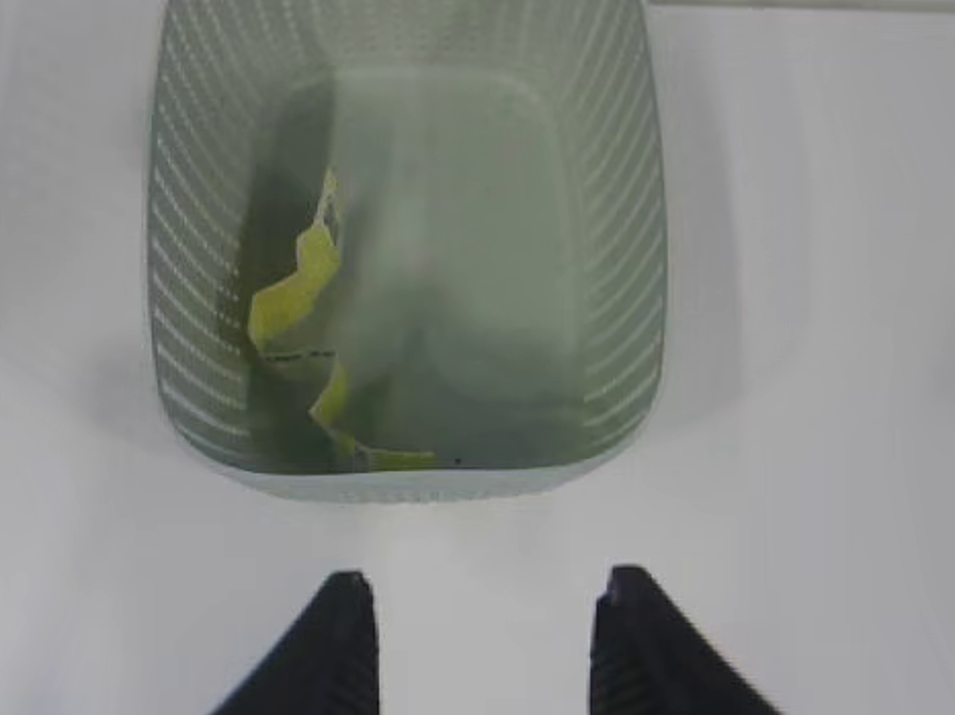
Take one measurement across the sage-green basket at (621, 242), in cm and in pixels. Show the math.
Real size ≈ 15.7 cm
Opposite edges: (148, 218), (665, 218)
Apparent size = 665 - 148 = 517 px
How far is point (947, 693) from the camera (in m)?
0.349
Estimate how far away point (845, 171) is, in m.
0.404
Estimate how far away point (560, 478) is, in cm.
27.7
